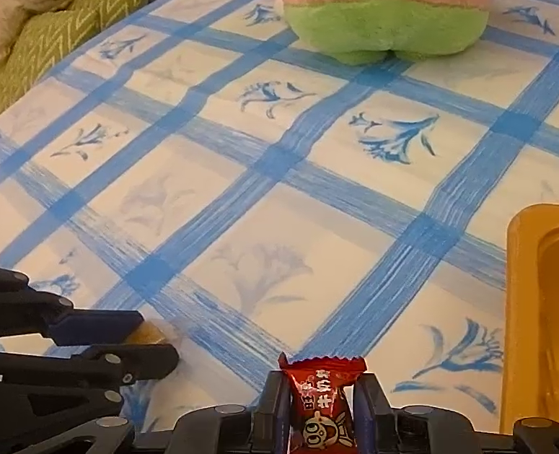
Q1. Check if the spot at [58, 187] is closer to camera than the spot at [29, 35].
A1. yes

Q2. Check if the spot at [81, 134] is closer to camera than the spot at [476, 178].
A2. no

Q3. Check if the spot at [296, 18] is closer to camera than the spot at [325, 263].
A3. no

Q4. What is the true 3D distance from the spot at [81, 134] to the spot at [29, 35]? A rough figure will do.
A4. The spot at [29, 35] lies at a distance from the spot at [81, 134] of about 708 millimeters.

